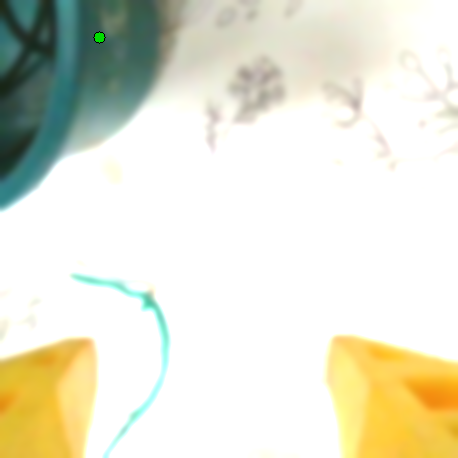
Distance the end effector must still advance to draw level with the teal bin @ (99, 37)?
3.0 cm

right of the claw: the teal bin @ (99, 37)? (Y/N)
N

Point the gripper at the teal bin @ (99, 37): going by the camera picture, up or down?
Up

